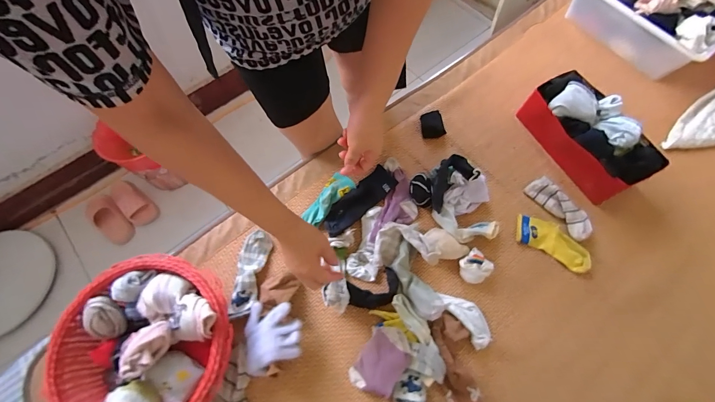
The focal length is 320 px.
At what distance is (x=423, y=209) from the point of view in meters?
0.694

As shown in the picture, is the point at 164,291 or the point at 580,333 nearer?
the point at 164,291

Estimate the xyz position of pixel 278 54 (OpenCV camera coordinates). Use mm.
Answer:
(-121, -225, 487)

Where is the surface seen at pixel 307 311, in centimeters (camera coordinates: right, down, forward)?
(-9.6, 21.2, 60.9)

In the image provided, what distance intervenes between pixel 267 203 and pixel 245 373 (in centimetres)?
32.4

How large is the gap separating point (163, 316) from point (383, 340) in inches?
14.73

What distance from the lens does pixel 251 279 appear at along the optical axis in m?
0.604

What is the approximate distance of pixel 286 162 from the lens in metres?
1.421

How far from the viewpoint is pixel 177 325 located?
1.633 ft

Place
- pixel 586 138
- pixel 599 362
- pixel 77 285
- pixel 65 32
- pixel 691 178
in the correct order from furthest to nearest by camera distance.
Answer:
pixel 77 285 → pixel 691 178 → pixel 586 138 → pixel 599 362 → pixel 65 32

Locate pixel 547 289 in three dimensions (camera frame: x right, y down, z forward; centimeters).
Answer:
(38.6, 18.0, 64.4)

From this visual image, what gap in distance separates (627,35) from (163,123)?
1071 mm

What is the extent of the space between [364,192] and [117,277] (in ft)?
1.536

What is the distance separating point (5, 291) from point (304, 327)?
1.158 meters

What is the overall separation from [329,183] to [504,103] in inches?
19.83

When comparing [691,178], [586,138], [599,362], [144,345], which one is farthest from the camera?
[691,178]

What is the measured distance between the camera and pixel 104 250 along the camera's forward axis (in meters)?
1.145

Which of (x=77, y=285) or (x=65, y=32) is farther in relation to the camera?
(x=77, y=285)

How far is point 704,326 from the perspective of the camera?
605mm

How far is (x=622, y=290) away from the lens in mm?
641

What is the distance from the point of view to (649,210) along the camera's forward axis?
682 mm

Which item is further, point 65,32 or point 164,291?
point 164,291

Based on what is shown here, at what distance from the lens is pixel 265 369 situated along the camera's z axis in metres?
0.523
